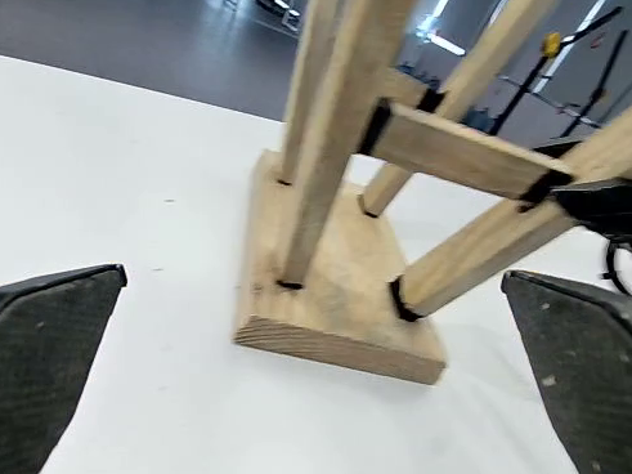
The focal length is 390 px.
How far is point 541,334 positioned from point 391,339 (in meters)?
0.158

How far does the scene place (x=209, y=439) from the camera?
0.549ft

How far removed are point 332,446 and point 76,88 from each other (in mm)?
386

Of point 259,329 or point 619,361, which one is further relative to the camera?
point 259,329

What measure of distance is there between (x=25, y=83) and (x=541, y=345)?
1.408ft

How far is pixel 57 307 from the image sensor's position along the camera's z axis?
75 millimetres

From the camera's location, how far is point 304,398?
205 mm

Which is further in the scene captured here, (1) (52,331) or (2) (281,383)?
(2) (281,383)

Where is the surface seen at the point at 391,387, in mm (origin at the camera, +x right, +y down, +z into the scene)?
(47, 93, 234)

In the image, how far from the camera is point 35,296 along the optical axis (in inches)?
2.78

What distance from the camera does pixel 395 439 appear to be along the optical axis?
0.678 feet

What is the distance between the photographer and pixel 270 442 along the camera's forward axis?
18.0 centimetres

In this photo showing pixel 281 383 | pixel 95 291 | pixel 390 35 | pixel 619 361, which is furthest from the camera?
pixel 281 383

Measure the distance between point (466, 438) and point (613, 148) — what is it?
175 millimetres

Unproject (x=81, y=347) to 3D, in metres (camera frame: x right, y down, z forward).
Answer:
(-0.049, 0.023, 0.082)

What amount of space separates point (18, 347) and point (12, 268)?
16.7cm

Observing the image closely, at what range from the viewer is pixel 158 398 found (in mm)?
172

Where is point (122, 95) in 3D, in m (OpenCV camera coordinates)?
(-0.193, -0.141, 0.406)

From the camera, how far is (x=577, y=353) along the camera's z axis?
0.225 feet

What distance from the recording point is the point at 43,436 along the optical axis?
0.070 m

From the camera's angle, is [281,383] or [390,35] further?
[281,383]

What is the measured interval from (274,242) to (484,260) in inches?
5.14

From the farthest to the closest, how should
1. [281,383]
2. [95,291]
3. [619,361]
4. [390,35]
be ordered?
[281,383]
[390,35]
[95,291]
[619,361]
